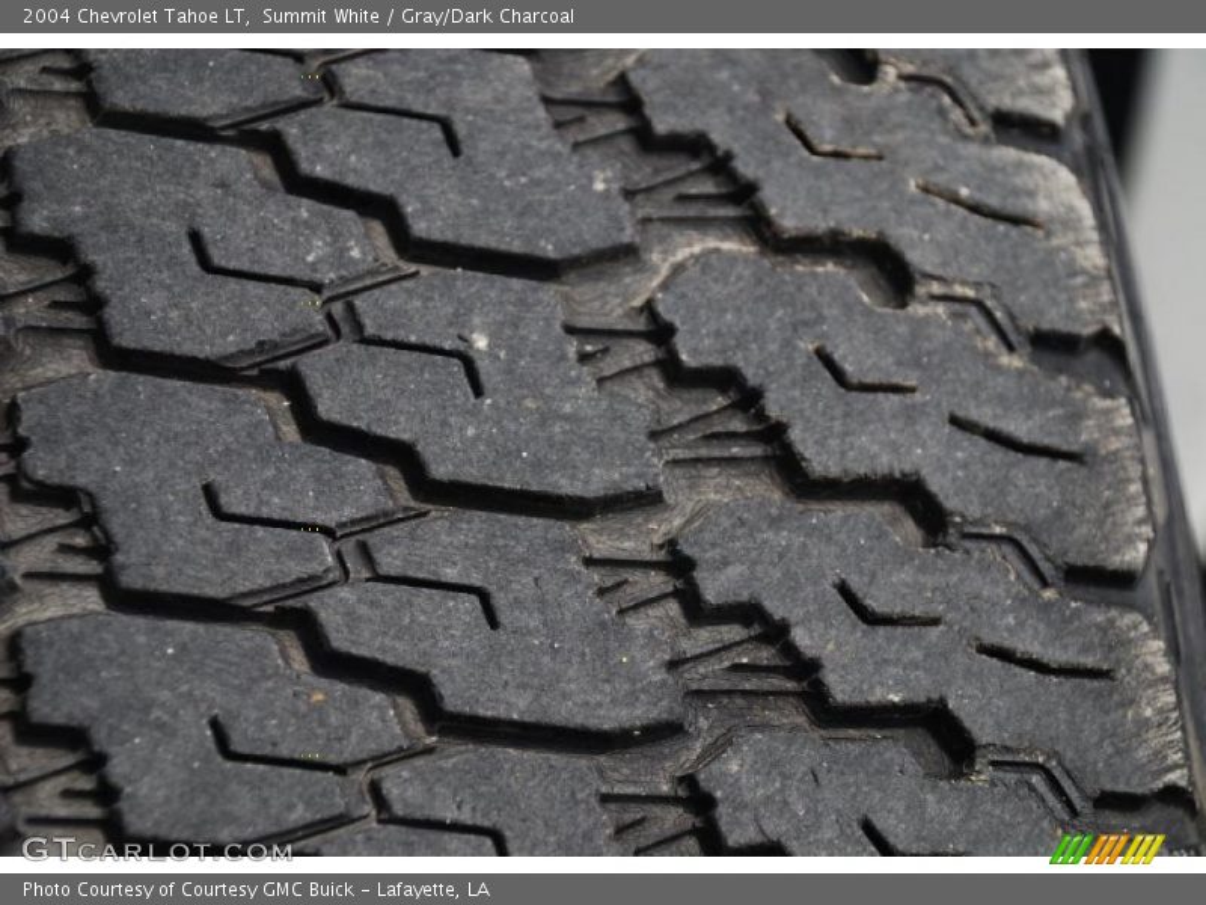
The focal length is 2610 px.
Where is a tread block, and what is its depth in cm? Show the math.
Position in the image: (953, 638)
Edges: (686, 534), (1184, 742)
Size in the image = √((1184 - 686)² + (742 - 534)²) = 540 px
True size ≈ 8.0 cm
Depth = focal length · true size / size in the image = 2610 · 8.0 / 540 = 38.7 cm
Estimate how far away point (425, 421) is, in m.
0.379
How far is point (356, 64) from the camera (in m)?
0.407
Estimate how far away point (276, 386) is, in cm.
38.0
